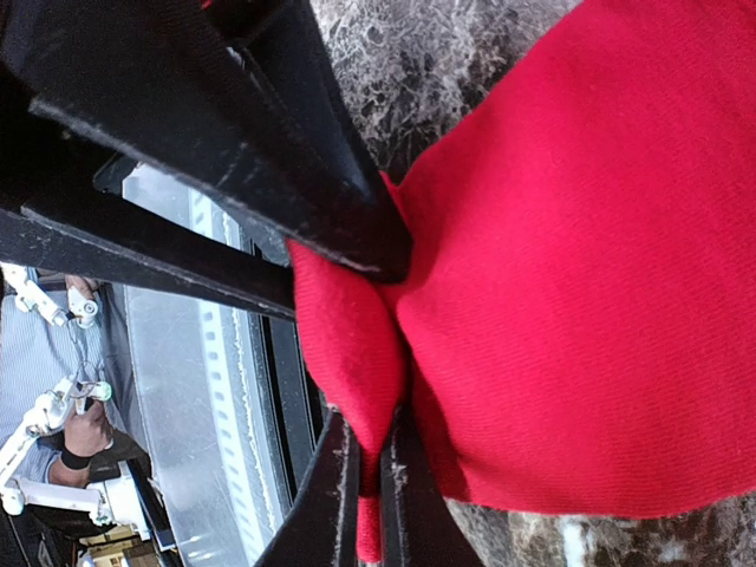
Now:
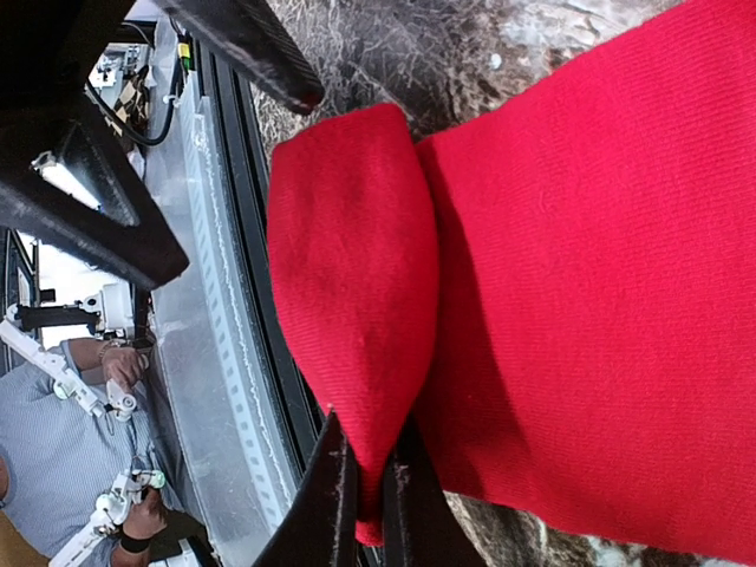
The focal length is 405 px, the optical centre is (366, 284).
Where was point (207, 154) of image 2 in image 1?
hidden
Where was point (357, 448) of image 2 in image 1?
on the gripper
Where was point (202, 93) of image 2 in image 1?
hidden
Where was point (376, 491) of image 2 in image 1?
on the gripper
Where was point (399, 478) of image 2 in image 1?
on the gripper
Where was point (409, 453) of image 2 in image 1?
on the gripper
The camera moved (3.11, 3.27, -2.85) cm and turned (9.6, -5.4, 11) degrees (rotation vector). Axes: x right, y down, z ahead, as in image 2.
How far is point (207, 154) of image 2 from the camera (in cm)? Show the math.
Same point in image 1: hidden, so can't triangulate
Depth ≈ 22.4 cm
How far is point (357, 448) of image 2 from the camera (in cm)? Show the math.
Same point in image 1: it moves with the camera, so can't triangulate
Depth ≈ 6.6 cm
